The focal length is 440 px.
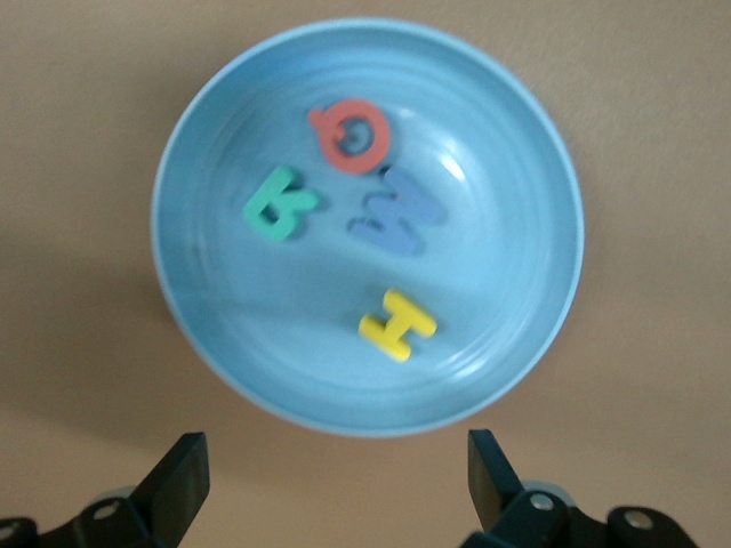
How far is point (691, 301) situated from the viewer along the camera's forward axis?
21.8cm

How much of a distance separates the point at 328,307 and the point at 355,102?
102 millimetres

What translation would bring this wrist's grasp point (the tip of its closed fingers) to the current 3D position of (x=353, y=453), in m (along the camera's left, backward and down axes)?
(-0.002, -0.106, 0.049)

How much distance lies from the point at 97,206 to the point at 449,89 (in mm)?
187

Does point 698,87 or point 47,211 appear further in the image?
point 47,211

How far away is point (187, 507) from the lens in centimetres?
13.0

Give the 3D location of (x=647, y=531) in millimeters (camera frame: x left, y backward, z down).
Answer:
(-58, -91, 53)

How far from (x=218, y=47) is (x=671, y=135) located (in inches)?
8.09

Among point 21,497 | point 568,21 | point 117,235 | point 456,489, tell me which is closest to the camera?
point 568,21

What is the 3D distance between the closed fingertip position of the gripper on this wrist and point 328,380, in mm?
79

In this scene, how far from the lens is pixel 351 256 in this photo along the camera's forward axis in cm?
22.3

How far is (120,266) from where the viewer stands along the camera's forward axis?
0.24 m

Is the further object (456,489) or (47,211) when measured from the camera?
(456,489)

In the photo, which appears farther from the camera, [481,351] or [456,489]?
[456,489]

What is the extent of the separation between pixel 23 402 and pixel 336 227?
0.24m

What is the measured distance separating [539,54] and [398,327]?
140mm

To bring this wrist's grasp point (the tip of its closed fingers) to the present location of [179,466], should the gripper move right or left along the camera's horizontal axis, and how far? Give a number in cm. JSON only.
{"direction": "left", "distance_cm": 4.3}

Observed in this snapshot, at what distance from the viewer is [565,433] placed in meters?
0.25

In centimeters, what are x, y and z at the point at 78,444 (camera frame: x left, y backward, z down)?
(19.2, -29.0, 11.2)

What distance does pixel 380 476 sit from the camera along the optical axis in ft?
0.90

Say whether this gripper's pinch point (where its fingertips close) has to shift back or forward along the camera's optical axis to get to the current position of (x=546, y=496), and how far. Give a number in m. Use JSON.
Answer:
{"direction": "back", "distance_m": 0.060}

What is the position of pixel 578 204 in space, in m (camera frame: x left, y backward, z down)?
(-0.087, -0.181, -0.029)

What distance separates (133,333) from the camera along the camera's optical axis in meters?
0.26

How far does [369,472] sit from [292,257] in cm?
14.5

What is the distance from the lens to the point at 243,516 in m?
0.30

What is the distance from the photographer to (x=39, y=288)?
252 mm

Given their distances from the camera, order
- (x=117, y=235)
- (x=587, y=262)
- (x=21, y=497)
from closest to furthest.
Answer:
(x=587, y=262)
(x=117, y=235)
(x=21, y=497)
